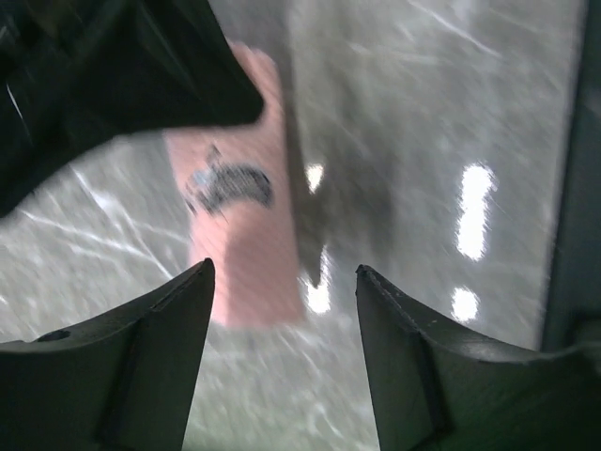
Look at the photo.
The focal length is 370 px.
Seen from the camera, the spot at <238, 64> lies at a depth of 0.158 metres.
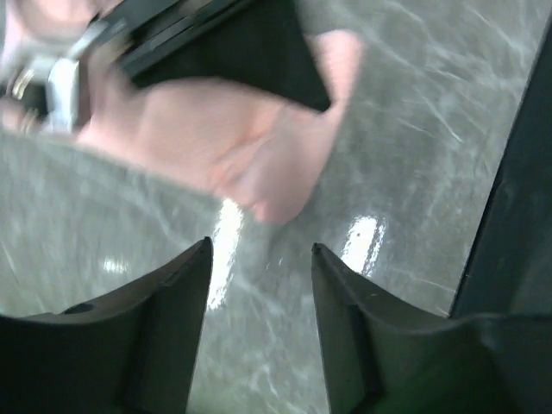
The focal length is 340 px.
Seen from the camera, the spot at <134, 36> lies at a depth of 0.156 metres.
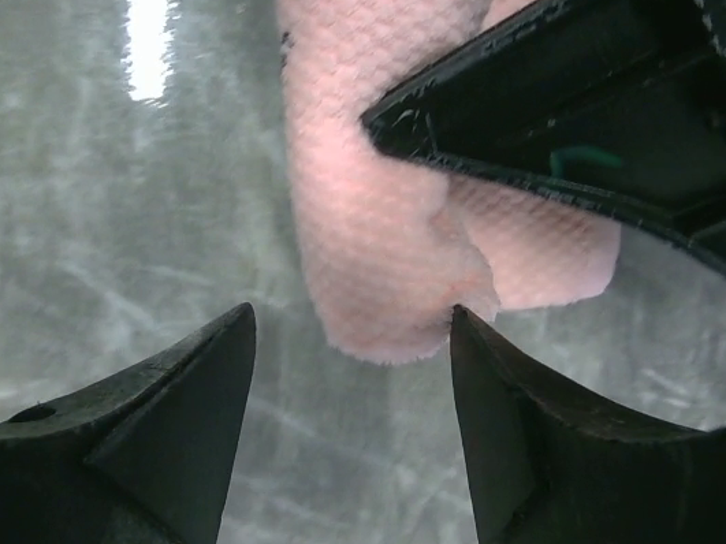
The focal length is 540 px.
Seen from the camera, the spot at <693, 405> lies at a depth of 0.225 metres.
